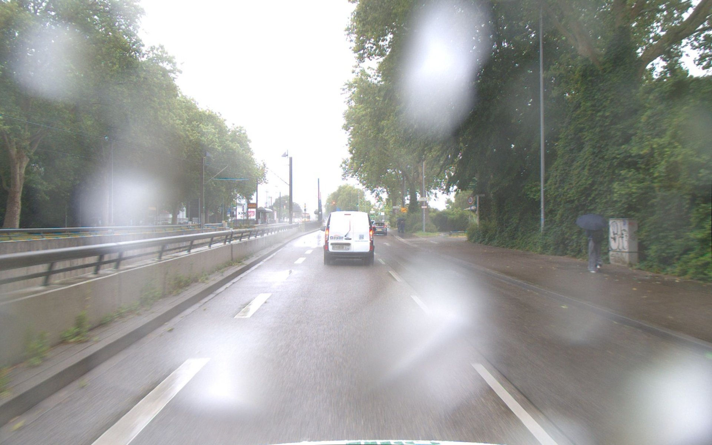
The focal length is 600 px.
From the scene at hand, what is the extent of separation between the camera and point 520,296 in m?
12.8

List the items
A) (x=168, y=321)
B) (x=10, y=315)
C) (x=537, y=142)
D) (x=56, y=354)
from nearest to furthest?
1. (x=10, y=315)
2. (x=56, y=354)
3. (x=168, y=321)
4. (x=537, y=142)

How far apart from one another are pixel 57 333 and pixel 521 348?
17.7ft

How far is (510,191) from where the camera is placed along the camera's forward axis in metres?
31.0

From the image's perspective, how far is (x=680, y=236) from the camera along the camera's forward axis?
16.1 m

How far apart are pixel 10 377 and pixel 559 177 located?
20811mm

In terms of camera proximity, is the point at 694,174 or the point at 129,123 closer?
the point at 694,174

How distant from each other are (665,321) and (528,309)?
2.40m

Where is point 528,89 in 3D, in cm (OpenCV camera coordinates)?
(952, -706, 3415)

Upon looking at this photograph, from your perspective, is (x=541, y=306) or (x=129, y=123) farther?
(x=129, y=123)

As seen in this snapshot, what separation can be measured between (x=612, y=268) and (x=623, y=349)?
1057 cm

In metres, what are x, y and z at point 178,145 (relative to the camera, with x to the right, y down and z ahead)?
(-20.85, -7.99, 68.10)

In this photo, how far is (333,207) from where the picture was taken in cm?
1977

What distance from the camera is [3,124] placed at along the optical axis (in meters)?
36.2

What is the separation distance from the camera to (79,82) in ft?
151

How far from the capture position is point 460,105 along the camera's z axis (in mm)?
28216

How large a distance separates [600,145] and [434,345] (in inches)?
612

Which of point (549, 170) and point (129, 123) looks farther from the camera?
point (129, 123)

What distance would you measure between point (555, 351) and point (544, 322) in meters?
2.27

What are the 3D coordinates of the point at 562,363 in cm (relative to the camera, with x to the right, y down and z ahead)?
(222, 152, 663)

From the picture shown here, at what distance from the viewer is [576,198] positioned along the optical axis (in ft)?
73.7

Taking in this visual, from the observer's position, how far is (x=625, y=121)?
1948 cm

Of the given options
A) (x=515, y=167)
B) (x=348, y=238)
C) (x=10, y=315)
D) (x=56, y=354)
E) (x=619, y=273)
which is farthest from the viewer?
(x=515, y=167)
